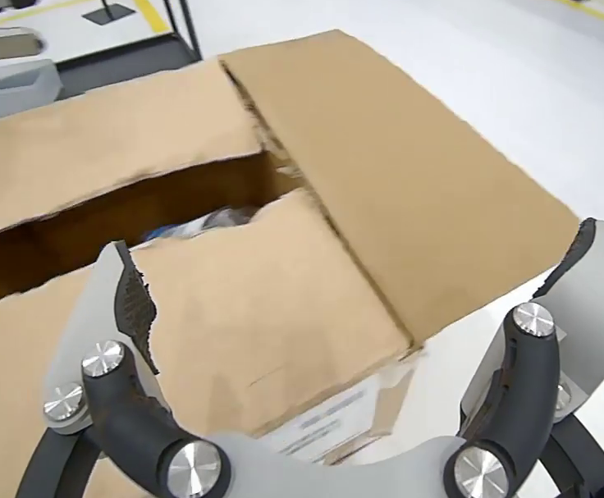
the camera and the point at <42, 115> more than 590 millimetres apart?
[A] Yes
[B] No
B
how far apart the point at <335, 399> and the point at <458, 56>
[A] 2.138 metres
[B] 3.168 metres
A
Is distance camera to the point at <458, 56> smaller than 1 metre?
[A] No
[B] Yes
A
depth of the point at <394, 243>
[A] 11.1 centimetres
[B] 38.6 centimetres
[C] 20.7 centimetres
C
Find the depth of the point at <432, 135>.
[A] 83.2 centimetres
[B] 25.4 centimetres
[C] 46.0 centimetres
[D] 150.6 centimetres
B
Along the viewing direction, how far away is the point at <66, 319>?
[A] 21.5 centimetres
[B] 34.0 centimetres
A
